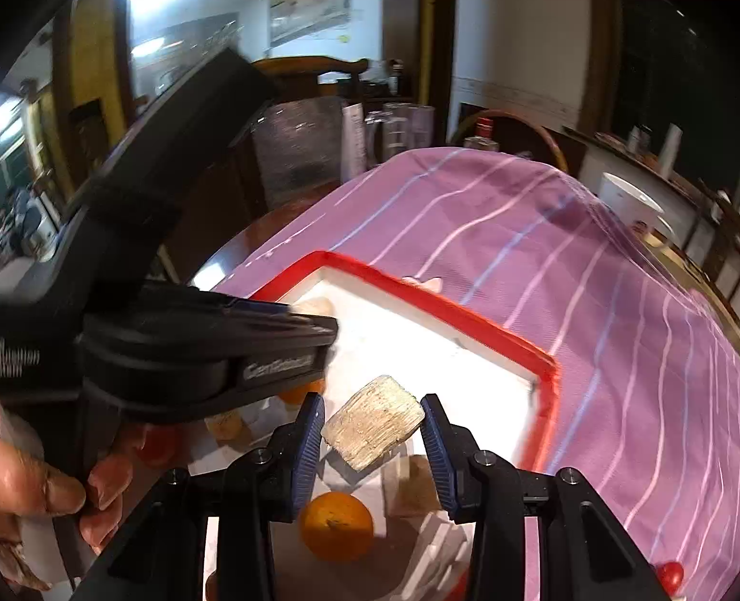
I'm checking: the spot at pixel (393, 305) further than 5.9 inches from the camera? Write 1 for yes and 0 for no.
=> 1
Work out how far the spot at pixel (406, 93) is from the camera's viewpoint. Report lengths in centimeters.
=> 118.9 centimeters, roughly.
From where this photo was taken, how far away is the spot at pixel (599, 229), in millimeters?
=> 293 millimeters or so.
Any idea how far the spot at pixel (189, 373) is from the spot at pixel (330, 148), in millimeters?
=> Best guess: 672 millimeters.
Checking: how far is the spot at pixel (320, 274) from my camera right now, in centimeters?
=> Depth: 24.4 centimeters.
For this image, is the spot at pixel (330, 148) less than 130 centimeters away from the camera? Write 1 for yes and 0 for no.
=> 1
